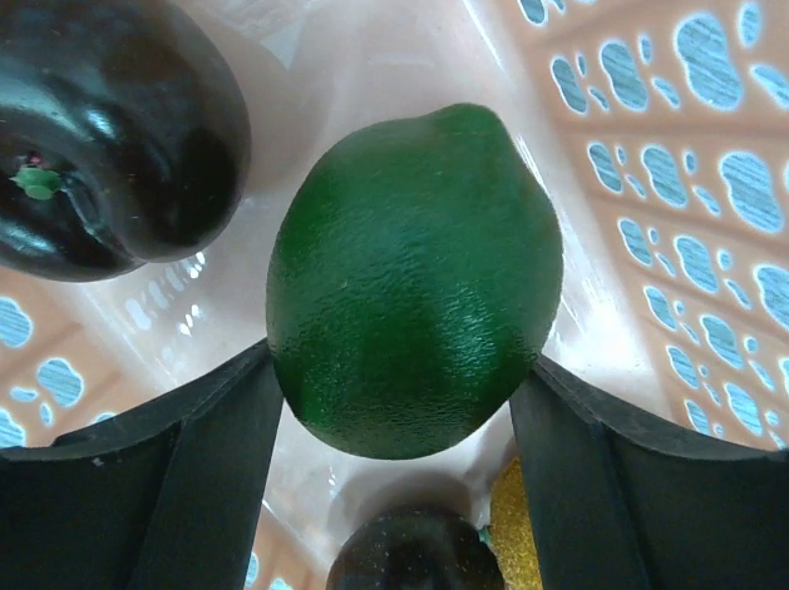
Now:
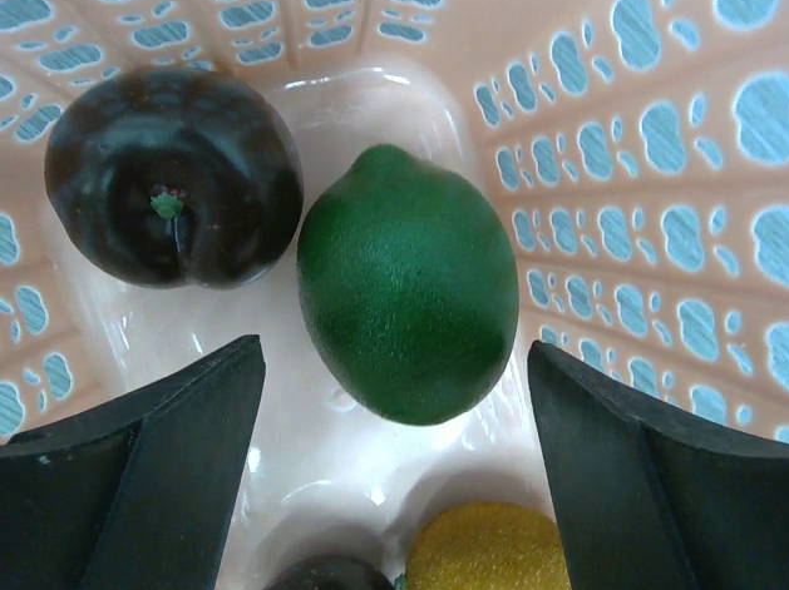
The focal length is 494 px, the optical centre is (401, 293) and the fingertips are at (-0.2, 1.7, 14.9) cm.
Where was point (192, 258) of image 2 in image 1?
[113, 238]
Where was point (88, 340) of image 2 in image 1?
[92, 332]
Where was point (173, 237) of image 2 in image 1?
[78, 218]
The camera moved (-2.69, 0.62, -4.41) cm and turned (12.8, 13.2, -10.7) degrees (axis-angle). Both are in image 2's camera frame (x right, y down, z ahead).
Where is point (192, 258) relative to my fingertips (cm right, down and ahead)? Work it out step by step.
Same point in image 1: (113, 238)
Lens distortion: small
Corrected for the turn = (113, 238) rotated by (-12.8, -13.2, 10.7) degrees = (-52, 275)
Parallax in x = -52 - 192 = -244 px
Pixels from centre = -52 - 401 = -453 px
Depth = (focal length · move right - pixels from centre · move ahead) / parallax = (494 · (-2.69) - (-453) · (-4.41)) / (-244) = (-1328.86 - 1997.73) / (-244) = -3326.59 / (-244) = 13.6 cm
Right of the camera = (x - centre x) · depth / focal length = (192 - 401) · 13.6 / 494 = -5.8 cm
Down from the camera = (y - centre y) · depth / focal length = (258 - 293) · 13.6 / 494 = -1.0 cm
Offset = (right, down, depth) - fingertips = (-5.8, -1.0, 13.6) - (-0.2, 1.7, 14.9) = (-5.6, -2.7, -1.3) cm
Between the fingers? no
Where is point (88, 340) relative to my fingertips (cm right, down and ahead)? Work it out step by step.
Same point in image 1: (92, 332)
Lens distortion: small
Corrected for the turn = (92, 332) rotated by (-12.8, -13.2, 10.7) degrees = (-126, 381)
Parallax in x = -126 - 88 = -214 px
Pixels from centre = -126 - 401 = -527 px
Depth = (focal length · move right - pixels from centre · move ahead) / parallax = (494 · (-2.69) - (-527) · (-4.41)) / (-214) = (-1328.86 - 2324.07) / (-214) = -3652.93 / (-214) = 17.1 cm
Right of the camera ≈ -11.0 cm
Down from the camera ≈ 1.6 cm
Offset = (right, down, depth) - fingertips = (-11.0, 1.6, 17.1) - (-0.2, 1.7, 14.9) = (-10.8, -0.1, 2.2) cm
Between the fingers? no
